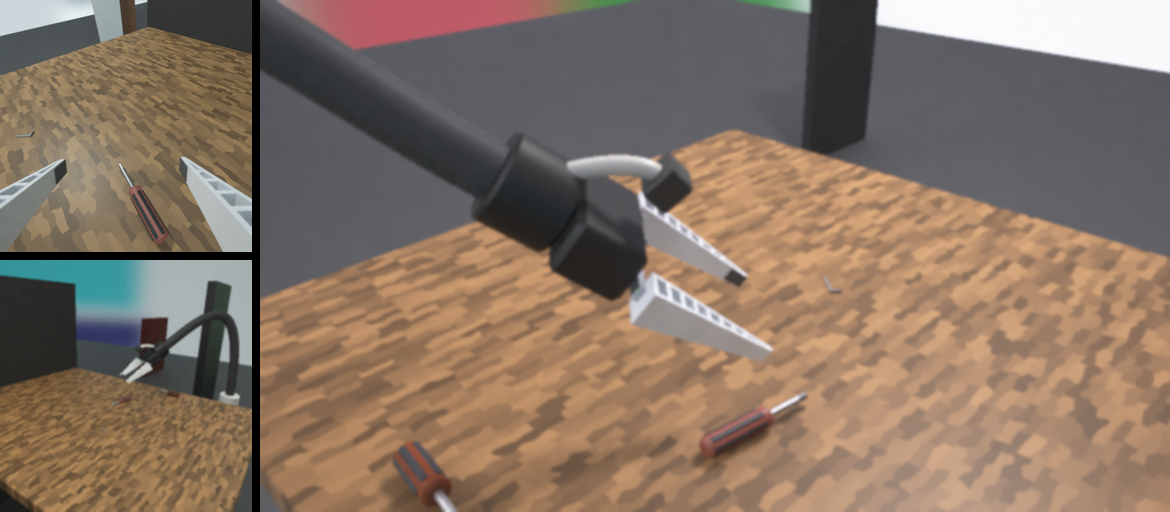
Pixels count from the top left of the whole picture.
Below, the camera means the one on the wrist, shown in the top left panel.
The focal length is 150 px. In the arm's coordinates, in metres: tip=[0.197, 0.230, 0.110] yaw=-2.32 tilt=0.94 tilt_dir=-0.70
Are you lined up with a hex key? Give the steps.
Hex key: at (25, 135)
Going straight down, the gripper lands at: (132, 198)
Gap right in the picture ≈ -0.220 m
Gap up in the picture ≈ 0.131 m
Picture right, in the arm's axes = (cos(yaw), sin(yaw)) = (cos(-2.32), sin(-2.32)) = (-0.681, -0.732)
Picture up, in the arm's axes = (-sin(yaw), cos(yaw)) = (0.732, -0.681)
Move = gap right × picture right + gap up × picture up = -0.220 × (-0.681, -0.732) + 0.131 × (0.732, -0.681) = (0.246, 0.072) m
Target = tip + move = (0.197, 0.230) + (0.246, 0.072) = (0.443, 0.302) m
Length of the move = √(0.246² + 0.072²) = 0.256 m
Lined up (within 0.02 m)? 0.256 ≥ 0.02, so no
